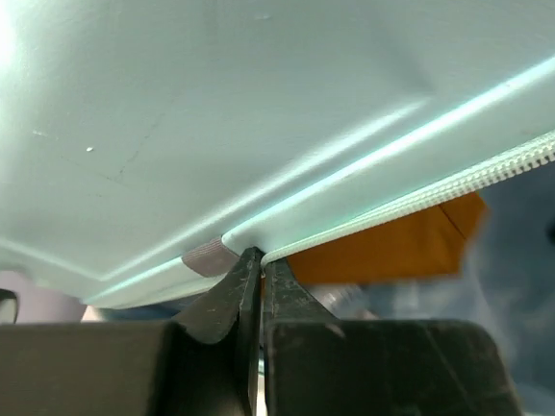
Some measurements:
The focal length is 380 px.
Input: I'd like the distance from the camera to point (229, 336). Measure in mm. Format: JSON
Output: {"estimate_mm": 70}
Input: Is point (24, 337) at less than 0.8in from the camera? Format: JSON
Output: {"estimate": false}
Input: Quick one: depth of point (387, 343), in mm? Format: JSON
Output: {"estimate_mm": 33}
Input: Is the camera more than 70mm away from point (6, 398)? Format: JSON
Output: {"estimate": false}
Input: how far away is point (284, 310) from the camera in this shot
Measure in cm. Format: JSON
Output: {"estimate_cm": 8.6}
